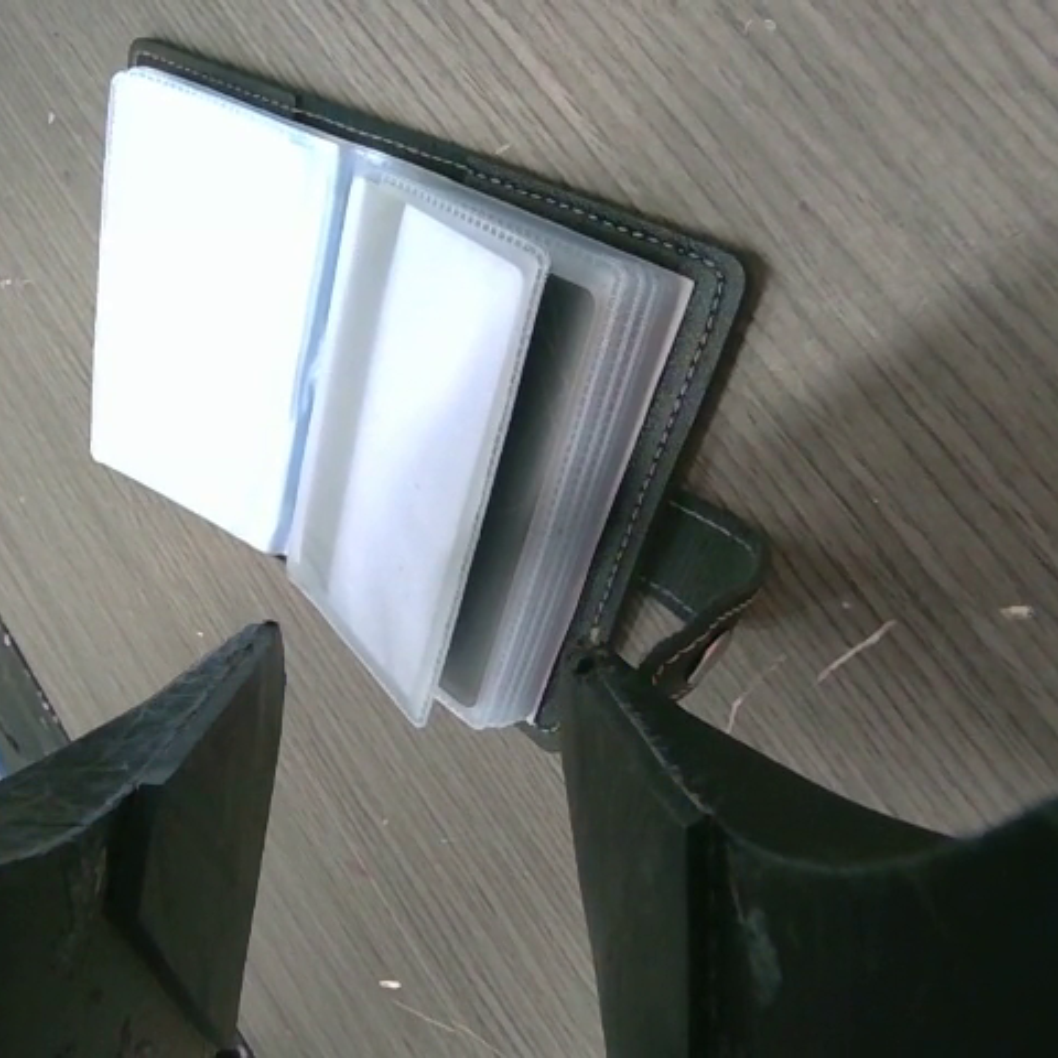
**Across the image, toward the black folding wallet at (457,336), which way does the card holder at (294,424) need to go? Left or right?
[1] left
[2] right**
2

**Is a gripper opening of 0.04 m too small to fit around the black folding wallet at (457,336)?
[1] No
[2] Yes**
2

